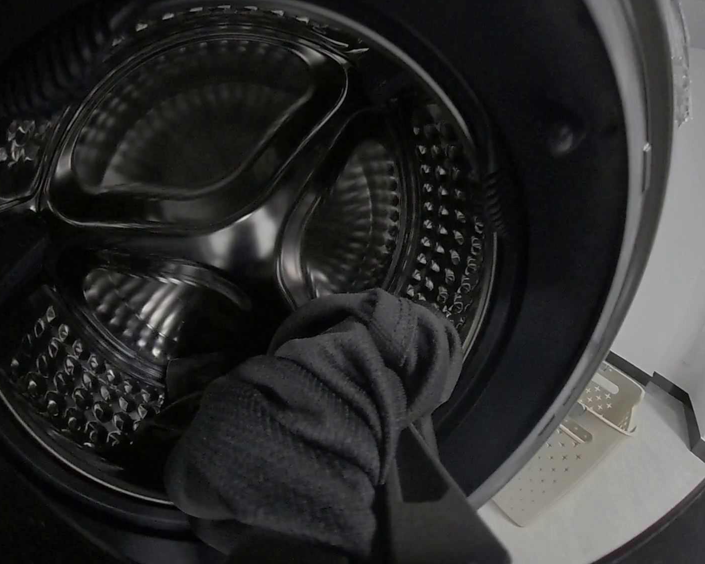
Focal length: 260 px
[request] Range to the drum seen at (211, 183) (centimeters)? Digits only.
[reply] 24.2
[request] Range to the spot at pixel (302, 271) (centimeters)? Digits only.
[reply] 33.7
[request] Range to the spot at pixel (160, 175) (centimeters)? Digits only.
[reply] 22.1
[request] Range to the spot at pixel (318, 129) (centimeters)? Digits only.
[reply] 27.8
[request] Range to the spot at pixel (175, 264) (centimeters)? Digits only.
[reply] 26.7
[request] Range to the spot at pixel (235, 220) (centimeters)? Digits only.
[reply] 26.5
